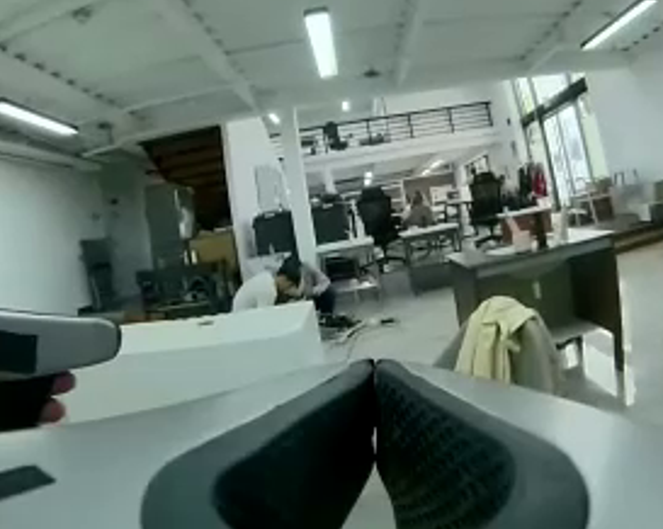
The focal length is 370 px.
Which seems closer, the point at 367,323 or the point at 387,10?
the point at 387,10

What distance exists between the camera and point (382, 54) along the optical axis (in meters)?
3.536

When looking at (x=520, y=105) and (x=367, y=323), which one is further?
(x=520, y=105)

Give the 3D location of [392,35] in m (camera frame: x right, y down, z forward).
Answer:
(0.560, -2.240, 3.112)

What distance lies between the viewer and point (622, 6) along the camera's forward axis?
8.141 feet

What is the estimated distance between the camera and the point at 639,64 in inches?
134.44

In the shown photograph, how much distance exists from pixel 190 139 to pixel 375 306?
132.79 inches

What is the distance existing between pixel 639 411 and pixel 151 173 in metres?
5.928

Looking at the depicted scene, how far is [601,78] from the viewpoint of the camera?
4063mm

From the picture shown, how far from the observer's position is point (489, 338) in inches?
28.58

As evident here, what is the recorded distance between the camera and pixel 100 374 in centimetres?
187.3

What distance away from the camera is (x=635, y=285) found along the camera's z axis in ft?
8.410

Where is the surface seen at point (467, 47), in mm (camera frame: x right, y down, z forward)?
(1510, -2424, 3469)

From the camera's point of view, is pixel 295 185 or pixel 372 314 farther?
pixel 295 185

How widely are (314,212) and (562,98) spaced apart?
376.7 centimetres

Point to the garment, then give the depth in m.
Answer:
(503, 343), 0.707 m

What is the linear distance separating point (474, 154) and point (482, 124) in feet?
1.481

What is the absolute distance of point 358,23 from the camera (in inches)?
111.64
